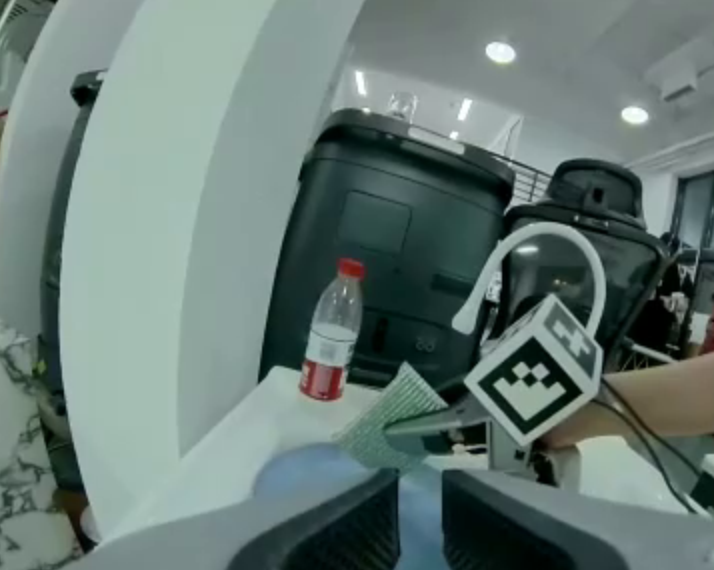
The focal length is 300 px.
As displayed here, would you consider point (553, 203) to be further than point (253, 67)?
Yes

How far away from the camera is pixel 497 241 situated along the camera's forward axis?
75.2 centimetres

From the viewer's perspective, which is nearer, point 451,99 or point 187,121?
point 187,121

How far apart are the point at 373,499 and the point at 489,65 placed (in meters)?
6.38

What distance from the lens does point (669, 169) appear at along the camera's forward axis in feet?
12.96

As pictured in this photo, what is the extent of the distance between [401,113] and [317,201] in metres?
0.27

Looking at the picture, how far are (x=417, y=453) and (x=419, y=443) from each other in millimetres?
15

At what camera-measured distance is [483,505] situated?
71 mm

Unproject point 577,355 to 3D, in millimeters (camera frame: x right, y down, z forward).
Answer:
(138, 42, 155)

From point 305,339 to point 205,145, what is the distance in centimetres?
50.4

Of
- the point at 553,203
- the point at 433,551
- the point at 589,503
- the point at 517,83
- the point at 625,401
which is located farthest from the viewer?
the point at 517,83

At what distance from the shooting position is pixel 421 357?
0.71 meters

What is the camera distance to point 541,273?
32.37 inches

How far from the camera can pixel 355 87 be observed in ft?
18.83

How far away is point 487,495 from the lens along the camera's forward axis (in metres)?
0.07

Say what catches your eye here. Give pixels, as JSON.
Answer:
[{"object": "green mesh scrubber", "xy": [389, 417]}]

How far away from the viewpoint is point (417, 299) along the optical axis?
69.9 cm

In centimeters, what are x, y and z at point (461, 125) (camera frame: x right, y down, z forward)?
(193.8, -325.6, 551.0)
